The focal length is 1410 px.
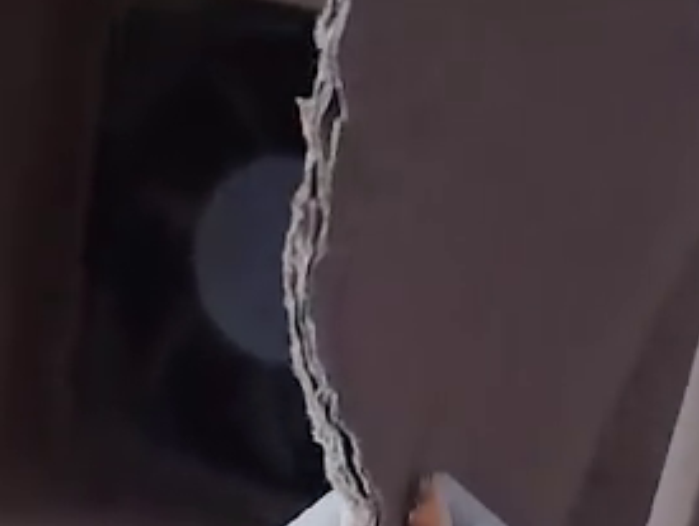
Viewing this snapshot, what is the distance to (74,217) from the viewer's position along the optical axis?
325 millimetres

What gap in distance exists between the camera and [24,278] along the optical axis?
0.32 m

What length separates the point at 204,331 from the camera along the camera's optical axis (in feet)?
1.02

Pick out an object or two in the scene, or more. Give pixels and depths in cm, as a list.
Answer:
- fan [214,257]: 30.8 cm

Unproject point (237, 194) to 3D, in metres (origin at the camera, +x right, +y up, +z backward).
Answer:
(-0.024, 0.015, -0.304)

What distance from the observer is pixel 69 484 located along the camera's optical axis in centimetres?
31.7

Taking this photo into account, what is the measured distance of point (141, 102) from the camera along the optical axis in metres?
0.31

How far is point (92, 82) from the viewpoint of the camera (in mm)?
319

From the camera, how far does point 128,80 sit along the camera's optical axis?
315mm

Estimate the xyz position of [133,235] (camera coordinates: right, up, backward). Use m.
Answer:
(-0.049, 0.006, -0.318)

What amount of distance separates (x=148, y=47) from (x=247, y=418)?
8.6cm

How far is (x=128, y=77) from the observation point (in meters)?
0.31
